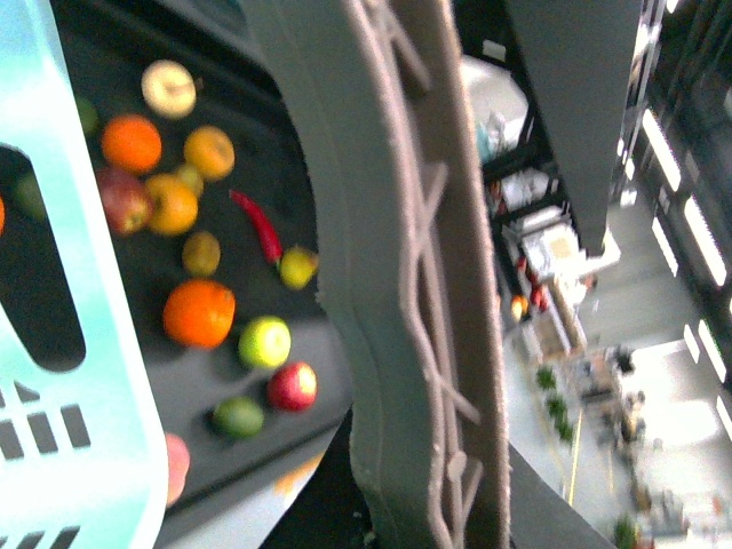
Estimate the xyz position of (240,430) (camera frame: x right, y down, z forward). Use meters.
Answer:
(-0.157, 0.191, 0.575)

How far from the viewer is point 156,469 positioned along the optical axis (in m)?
0.212

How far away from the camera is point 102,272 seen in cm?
20.0

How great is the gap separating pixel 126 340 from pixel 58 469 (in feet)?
0.256

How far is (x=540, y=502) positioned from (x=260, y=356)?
1.917ft

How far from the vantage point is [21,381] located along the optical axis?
0.228m

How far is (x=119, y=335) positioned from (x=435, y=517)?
0.191 metres

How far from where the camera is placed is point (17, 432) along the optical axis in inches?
8.95

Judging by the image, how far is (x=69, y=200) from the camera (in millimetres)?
198

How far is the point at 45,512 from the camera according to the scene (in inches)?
8.72

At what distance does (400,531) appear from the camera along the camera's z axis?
5.9 centimetres

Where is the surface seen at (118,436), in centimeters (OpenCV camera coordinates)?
(-11.6, 7.4, 21.3)

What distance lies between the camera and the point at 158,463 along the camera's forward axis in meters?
0.212

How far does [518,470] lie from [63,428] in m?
0.230

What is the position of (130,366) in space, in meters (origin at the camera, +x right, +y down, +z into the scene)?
(-0.108, 0.040, 0.209)

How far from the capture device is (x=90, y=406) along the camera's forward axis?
214mm
